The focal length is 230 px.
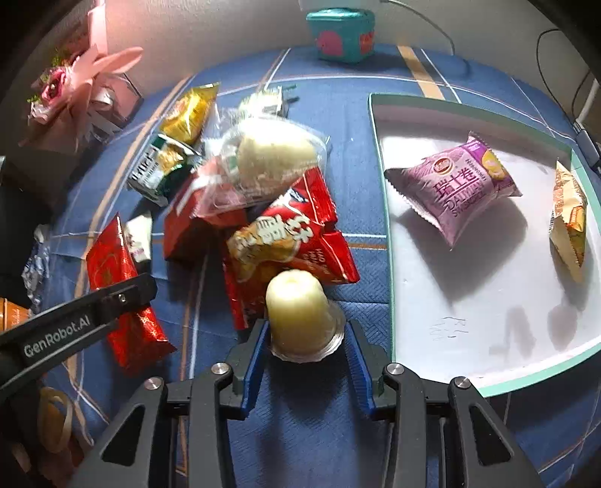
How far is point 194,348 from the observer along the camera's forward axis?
15.2cm

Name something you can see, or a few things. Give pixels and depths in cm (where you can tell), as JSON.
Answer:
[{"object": "red snack bag", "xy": [285, 240], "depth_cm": 11.3}, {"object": "white pastry", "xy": [271, 158], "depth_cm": 12.2}, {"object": "purple packet", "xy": [455, 187], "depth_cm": 11.4}, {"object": "pale jelly cup", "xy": [296, 311], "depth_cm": 10.5}, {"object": "teal box", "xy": [340, 36]}, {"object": "yellow packet", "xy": [568, 222]}]

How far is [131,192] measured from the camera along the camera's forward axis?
0.228 m

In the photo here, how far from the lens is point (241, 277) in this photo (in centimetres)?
12.8

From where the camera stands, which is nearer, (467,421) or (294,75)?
(467,421)

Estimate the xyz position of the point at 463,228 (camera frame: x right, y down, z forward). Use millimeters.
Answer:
(97, -21, 116)

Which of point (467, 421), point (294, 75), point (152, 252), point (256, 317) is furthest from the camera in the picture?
point (294, 75)

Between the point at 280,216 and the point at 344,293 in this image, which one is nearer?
the point at 280,216

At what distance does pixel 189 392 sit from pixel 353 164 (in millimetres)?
185

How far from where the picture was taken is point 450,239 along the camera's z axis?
4.57 inches

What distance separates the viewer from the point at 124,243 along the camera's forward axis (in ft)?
0.423

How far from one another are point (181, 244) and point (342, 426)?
0.165 metres

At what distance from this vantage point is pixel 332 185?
0.170m

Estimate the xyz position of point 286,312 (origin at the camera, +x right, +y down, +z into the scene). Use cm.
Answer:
(-0.8, 2.3, 10.6)

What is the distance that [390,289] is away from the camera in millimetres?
136

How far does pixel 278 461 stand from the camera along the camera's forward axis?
115 mm

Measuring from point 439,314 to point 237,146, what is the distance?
16.2cm

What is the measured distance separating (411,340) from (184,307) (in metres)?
0.165
